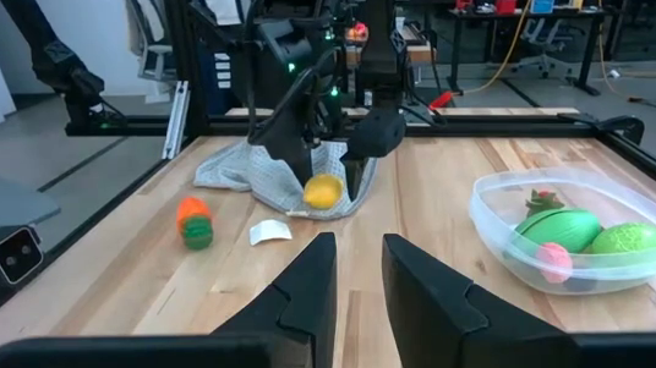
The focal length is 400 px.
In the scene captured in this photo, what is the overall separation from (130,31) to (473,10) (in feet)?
9.61

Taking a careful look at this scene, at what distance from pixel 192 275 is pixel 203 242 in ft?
0.14

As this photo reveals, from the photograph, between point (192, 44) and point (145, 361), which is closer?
point (145, 361)

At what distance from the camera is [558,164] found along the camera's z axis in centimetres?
59.7

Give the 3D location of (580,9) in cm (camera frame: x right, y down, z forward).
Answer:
(222.2, -153.8, 345.1)

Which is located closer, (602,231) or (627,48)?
(602,231)

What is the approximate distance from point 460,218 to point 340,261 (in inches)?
6.43

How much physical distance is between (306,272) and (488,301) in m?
0.03

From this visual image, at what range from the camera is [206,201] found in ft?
1.76

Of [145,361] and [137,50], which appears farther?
[137,50]

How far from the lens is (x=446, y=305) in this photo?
6.9 centimetres

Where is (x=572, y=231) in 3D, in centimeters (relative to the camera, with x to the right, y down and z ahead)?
(22.5, 4.4, 36.4)

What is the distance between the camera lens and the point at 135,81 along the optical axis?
3.72 metres

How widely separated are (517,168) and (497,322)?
1.930 ft

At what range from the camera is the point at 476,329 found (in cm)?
6.0

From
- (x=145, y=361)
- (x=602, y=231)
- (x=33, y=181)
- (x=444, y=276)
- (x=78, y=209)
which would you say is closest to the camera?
(x=145, y=361)

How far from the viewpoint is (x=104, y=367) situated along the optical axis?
35 mm

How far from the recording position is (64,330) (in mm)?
341

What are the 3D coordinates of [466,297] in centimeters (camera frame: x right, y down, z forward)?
(2.5, 2.0, 7.0)

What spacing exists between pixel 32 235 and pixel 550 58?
16.001 ft

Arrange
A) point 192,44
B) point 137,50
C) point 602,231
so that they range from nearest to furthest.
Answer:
point 602,231 → point 192,44 → point 137,50

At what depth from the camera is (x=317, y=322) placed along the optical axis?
6.1 centimetres

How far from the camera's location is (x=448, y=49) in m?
4.00
